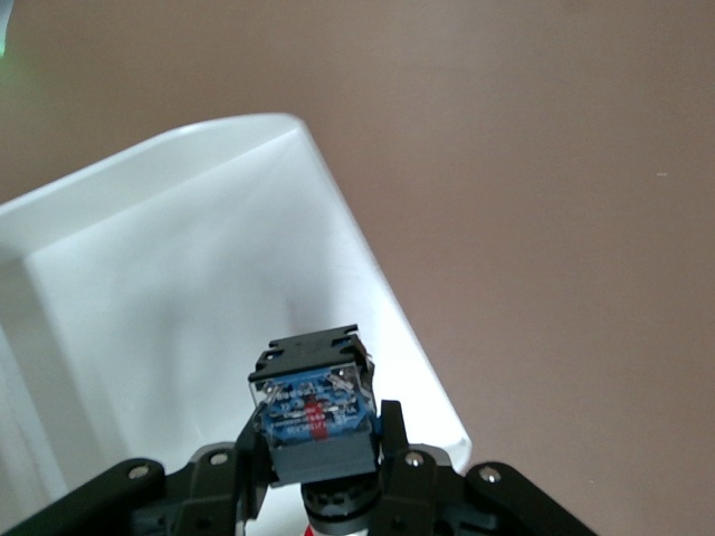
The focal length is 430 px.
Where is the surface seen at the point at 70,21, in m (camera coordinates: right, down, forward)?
(-0.291, -0.250, 0.431)

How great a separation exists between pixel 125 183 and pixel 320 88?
259 mm

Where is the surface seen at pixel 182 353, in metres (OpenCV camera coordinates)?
(-0.121, 0.057, 0.294)

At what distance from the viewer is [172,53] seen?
0.441m

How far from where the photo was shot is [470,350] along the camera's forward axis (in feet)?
1.405

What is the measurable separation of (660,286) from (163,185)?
0.472m

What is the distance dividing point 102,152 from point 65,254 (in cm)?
16.9

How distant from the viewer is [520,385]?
1.392 ft

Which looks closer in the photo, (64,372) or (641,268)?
(64,372)

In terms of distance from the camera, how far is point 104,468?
0.924 ft

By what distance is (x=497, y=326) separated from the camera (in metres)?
0.431

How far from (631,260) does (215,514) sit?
47.3 centimetres

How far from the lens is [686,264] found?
17.39 inches

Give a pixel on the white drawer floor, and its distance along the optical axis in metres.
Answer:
[168, 258], 0.302 metres

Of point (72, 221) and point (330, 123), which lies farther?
point (330, 123)

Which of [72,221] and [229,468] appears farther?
[72,221]

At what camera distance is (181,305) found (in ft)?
0.977

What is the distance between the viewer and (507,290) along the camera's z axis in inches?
17.17
